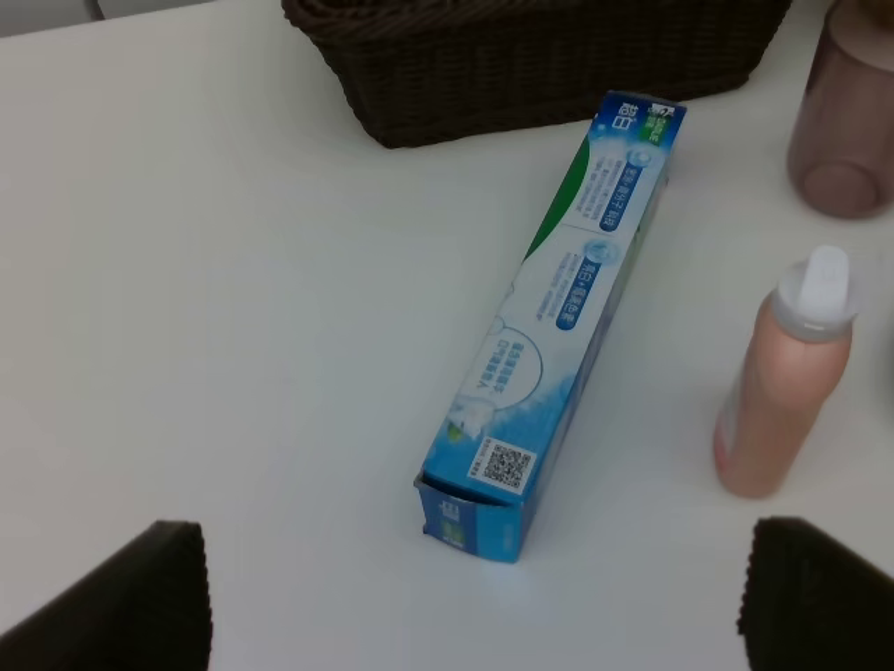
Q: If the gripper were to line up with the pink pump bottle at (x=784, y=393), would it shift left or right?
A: right
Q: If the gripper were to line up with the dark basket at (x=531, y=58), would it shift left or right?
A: right
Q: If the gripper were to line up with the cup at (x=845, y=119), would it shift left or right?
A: right
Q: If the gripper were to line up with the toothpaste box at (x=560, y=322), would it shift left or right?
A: right
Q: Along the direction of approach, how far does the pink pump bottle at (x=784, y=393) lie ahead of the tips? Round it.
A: roughly 17cm
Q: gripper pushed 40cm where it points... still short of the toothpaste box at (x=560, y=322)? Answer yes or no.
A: no
